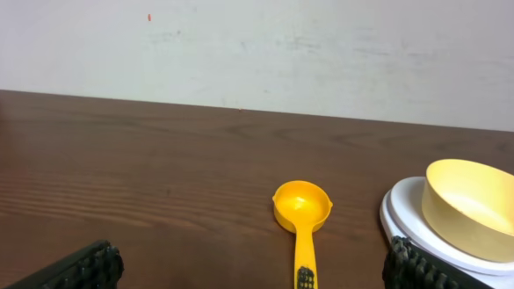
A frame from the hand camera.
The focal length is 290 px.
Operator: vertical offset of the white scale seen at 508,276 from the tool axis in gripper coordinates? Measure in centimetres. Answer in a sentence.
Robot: For the arm to point straight at the white scale seen at 508,276, its up/down shift in the gripper's own frame is 14cm down.
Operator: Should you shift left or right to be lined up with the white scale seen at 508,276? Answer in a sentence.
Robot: From the hand's current position, the white scale seen at 508,276 is to the right.
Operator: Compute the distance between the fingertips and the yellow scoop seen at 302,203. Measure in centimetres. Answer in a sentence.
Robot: The yellow scoop seen at 302,203 lies roughly 26cm from the fingertips.
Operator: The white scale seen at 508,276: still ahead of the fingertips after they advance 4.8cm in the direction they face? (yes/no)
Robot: Yes.
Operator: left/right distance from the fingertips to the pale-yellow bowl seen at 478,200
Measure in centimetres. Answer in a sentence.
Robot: For the fingers to line up with the pale-yellow bowl seen at 478,200, the hand should shift 26cm right.
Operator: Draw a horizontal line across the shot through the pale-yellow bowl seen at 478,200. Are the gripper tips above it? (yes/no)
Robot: No.
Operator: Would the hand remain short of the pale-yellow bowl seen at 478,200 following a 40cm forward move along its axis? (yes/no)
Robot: No.
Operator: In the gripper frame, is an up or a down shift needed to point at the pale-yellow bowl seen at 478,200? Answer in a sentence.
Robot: In gripper coordinates, the vertical direction toward the pale-yellow bowl seen at 478,200 is down.
